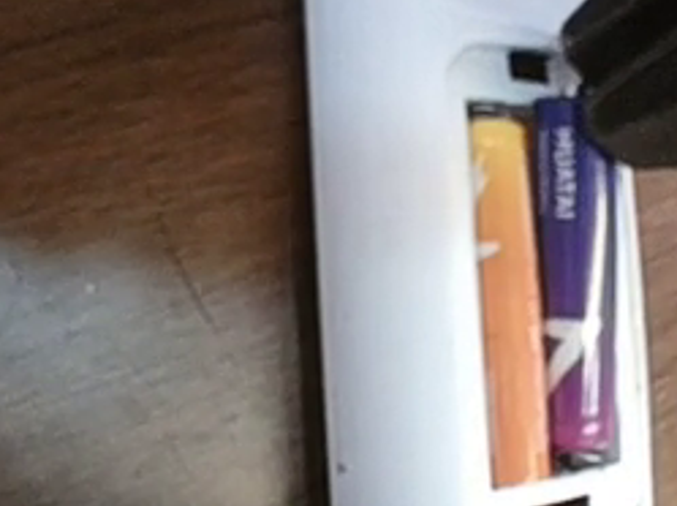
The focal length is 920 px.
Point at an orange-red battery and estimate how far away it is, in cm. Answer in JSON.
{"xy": [498, 131], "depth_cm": 10.7}
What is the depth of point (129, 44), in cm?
10.6
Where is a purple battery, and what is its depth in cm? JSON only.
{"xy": [577, 178], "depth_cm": 10.9}
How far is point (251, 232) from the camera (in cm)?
11.0
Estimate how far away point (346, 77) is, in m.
0.11
